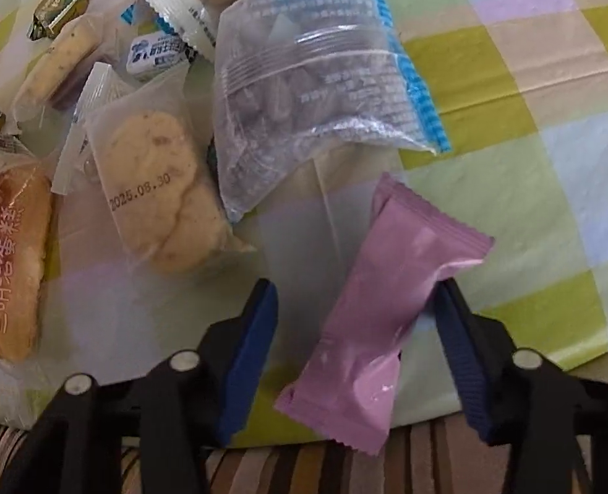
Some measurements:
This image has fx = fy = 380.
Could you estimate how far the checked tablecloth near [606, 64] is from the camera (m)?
Close to 0.11 metres.
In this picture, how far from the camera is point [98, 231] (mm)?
The depth is 163 millimetres.
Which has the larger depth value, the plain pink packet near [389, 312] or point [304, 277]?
Point [304, 277] is the farther one.
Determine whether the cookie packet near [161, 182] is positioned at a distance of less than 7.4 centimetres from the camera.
No.
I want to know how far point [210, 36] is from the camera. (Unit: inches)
It's 5 inches away.
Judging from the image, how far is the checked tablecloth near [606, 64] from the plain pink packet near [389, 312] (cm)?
About 15 centimetres.
